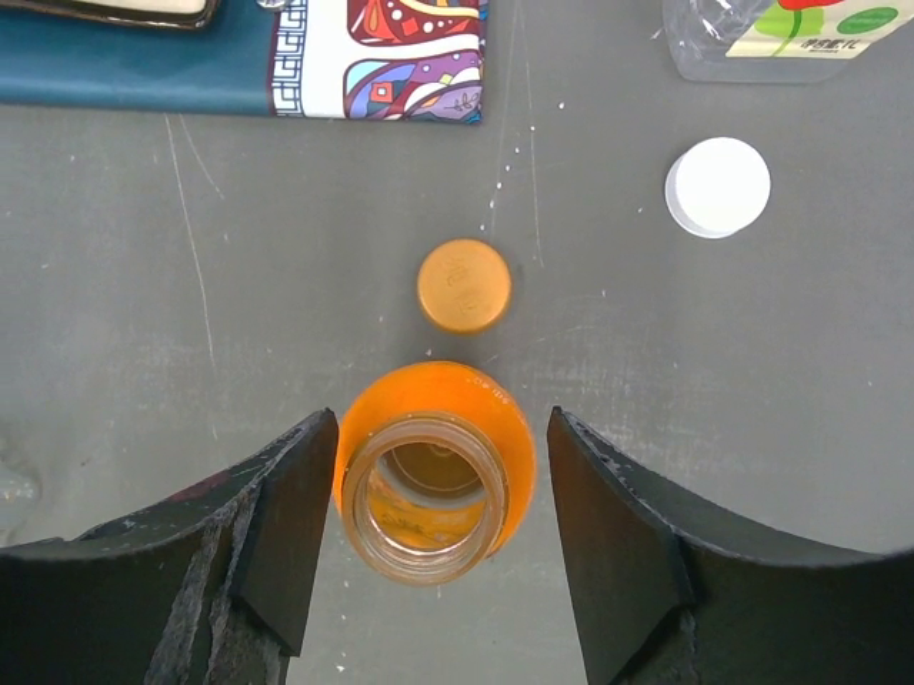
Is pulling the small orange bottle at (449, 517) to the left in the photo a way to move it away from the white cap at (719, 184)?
yes
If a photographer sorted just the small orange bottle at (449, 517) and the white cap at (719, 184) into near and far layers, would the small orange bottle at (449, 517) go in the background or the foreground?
the foreground
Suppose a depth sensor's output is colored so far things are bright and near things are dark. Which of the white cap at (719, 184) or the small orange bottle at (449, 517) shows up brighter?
the white cap
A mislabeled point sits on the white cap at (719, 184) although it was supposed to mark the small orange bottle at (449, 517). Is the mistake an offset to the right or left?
right
